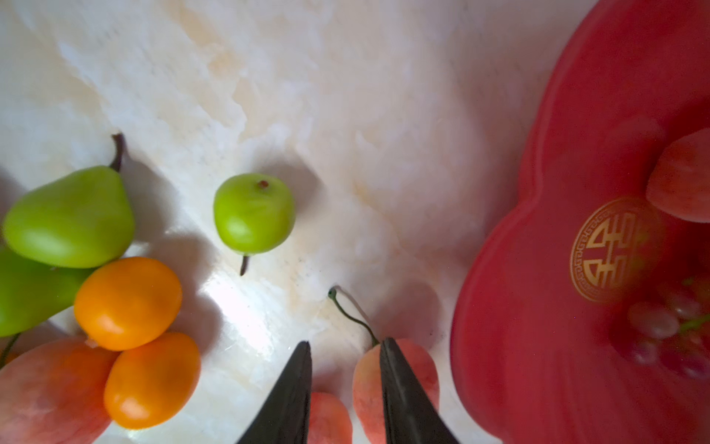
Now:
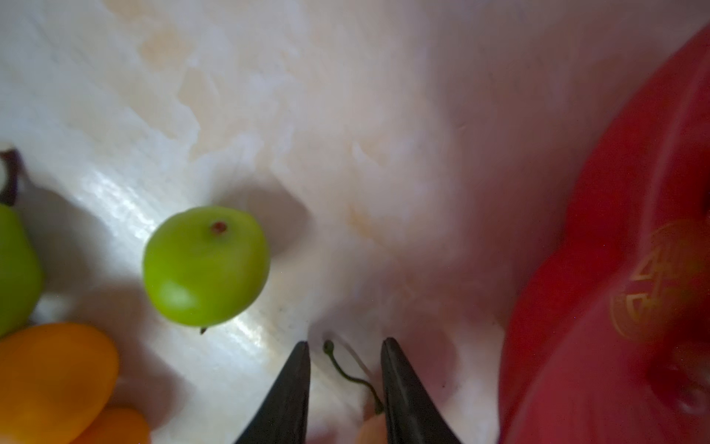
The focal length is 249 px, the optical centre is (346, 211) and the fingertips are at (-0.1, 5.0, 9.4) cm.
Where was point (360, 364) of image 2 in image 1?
[360, 311]
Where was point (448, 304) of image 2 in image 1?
[432, 262]
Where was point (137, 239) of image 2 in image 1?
[198, 200]
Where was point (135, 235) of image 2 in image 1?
[198, 195]
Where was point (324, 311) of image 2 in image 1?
[333, 263]
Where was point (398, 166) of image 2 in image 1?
[390, 149]
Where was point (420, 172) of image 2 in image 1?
[407, 154]
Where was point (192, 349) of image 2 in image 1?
[233, 289]
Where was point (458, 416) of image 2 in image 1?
[443, 362]
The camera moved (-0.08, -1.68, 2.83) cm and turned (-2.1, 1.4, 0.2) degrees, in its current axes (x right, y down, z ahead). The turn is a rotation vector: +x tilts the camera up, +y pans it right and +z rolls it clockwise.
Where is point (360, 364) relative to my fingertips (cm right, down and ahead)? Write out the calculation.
Match in image 1: (360, 311)
Lens distortion: small
Without the rotation = (360, 311) rotated by (2.1, -1.4, -0.2) degrees = (354, 300)
Disparity in y = 300 - 364 = -64 px
Pixels from centre = 300 - 211 = 89 px
Depth = (focal length * move down - pixels from centre * move ahead) / disparity = (249 * (-1.68) - 89 * 2.83) / (-64) = (-418.32 - 251.87) / (-64) = -670.19 / (-64) = 10.5 cm
Right of the camera ~ 0.6 cm
Down from the camera ~ 6.0 cm
From the fingertips = (right, down, depth) - fingertips = (0.6, 6.0, 10.5) - (-0.1, 5.0, 9.4) = (0.7, 1.0, 1.1) cm
Between the fingers? maybe
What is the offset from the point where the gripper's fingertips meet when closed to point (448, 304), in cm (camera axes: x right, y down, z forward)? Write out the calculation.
Match in image 1: (432, 262)
Lens distortion: small
Without the rotation = (432, 262) rotated by (2.1, -1.4, -0.2) degrees = (425, 252)
Disparity in y = 252 - 304 = -52 px
Pixels from centre = 252 - 211 = 41 px
Depth = (focal length * move down - pixels from centre * move ahead) / disparity = (249 * (-1.68) - 41 * 2.83) / (-52) = (-418.32 - 116.03) / (-52) = -534.35 / (-52) = 10.3 cm
Right of the camera ~ 4.3 cm
Down from the camera ~ 3.6 cm
From the fingertips = (right, down, depth) - fingertips = (4.3, 3.6, 10.3) - (-0.1, 5.0, 9.4) = (4.4, -1.4, 0.9) cm
Between the fingers? maybe
